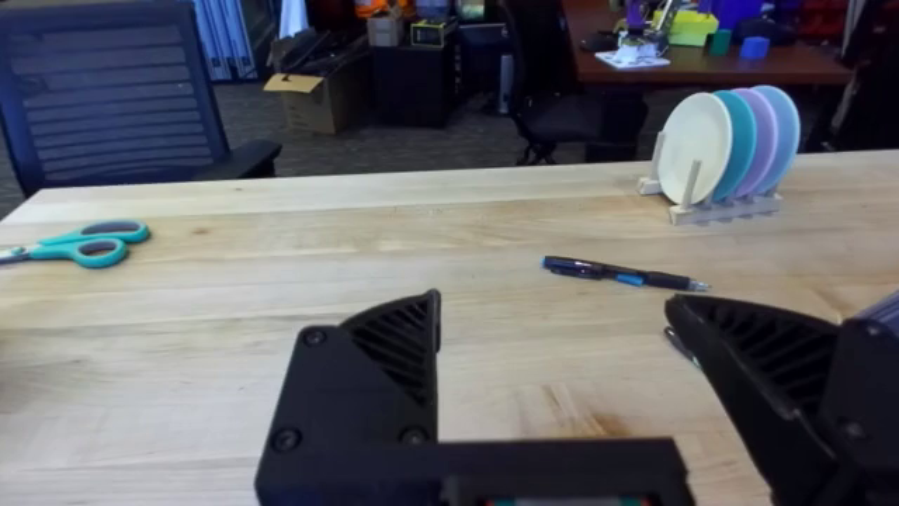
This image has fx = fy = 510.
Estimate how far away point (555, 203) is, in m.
0.539
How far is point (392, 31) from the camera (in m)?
2.476
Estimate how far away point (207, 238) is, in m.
0.500
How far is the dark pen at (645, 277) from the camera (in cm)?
41.6
